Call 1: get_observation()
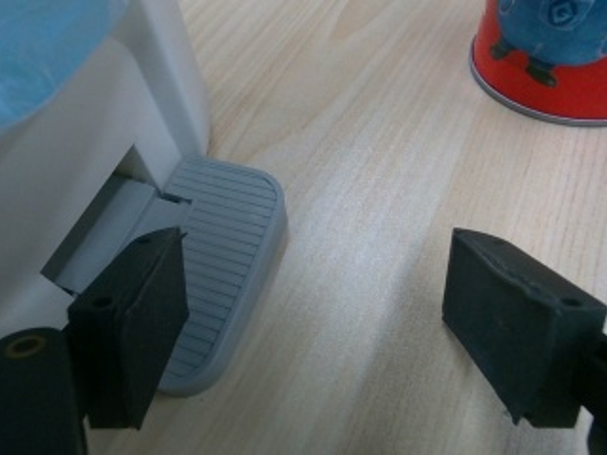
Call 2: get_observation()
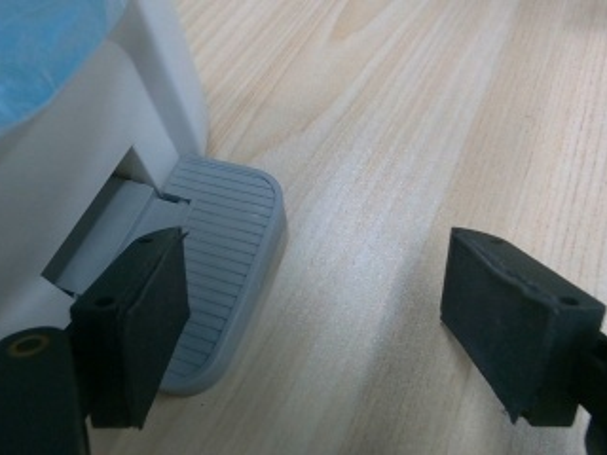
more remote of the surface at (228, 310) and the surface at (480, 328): surface at (228, 310)
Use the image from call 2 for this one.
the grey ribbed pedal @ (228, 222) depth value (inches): 4.7
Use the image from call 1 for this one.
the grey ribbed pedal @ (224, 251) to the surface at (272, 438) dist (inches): 1.9
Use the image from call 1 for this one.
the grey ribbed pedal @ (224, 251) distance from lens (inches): 4.5
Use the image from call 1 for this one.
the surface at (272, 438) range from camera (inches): 3.8
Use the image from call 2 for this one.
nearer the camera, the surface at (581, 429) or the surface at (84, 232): surface at (581, 429)
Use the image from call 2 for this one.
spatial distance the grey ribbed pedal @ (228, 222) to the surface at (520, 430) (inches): 3.5
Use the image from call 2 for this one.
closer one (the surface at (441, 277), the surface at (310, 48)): surface at (441, 277)
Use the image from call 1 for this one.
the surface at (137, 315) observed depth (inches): 2.6
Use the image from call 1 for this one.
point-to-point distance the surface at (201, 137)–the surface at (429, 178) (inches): 3.0
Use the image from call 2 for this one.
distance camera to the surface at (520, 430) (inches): 3.6
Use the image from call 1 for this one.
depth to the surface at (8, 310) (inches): 3.2
